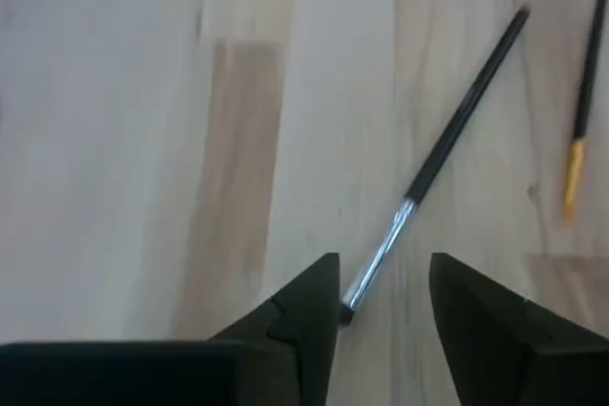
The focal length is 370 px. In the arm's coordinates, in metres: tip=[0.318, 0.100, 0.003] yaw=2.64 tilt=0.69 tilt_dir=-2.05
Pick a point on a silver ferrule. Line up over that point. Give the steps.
Silver ferrule: pixel (385, 246)
Spot straight below the gripper: (389, 278)
Gap right in the picture ≈ -0.001 m
Gap up in the picture ≈ 0.011 m
Picture right, in the arm's axes = (cos(yaw), sin(yaw)) = (cos(2.64), sin(2.64)) = (-0.877, 0.481)
Picture up, in the arm's axes = (-sin(yaw), cos(yaw)) = (-0.481, -0.877)
Move = gap right · picture right + gap up · picture up = -0.001 · (-0.877, 0.481) + 0.011 · (-0.481, -0.877) = (-0.004, -0.010) m
Goal = tip + move = (0.318, 0.100) + (-0.004, -0.010) = (0.314, 0.090) m
Length of the move = √((-0.004)² + (-0.010)²) = 0.011 m
Lined up to begin with (within 0.02 m)? 0.011 < 0.02, so yes
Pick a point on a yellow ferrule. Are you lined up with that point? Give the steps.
Yellow ferrule: pixel (575, 167)
Spot straight below the gripper: (389, 278)
Gap right in the picture ≈ 0.073 m
Gap up in the picture ≈ 0.042 m
Picture right, in the arm's axes = (cos(yaw), sin(yaw)) = (cos(2.64), sin(2.64)) = (-0.877, 0.481)
Picture up, in the arm's axes = (-sin(yaw), cos(yaw)) = (-0.481, -0.877)
Move = gap right · picture right + gap up · picture up = 0.073 · (-0.877, 0.481) + 0.042 · (-0.481, -0.877) = (-0.084, -0.002) m
Goal = tip + move = (0.318, 0.100) + (-0.084, -0.002) = (0.234, 0.098) m
Length of the move = √((-0.084)² + (-0.002)²) = 0.084 m
Lined up (within 0.02 m)? 0.084 ≥ 0.02, so no
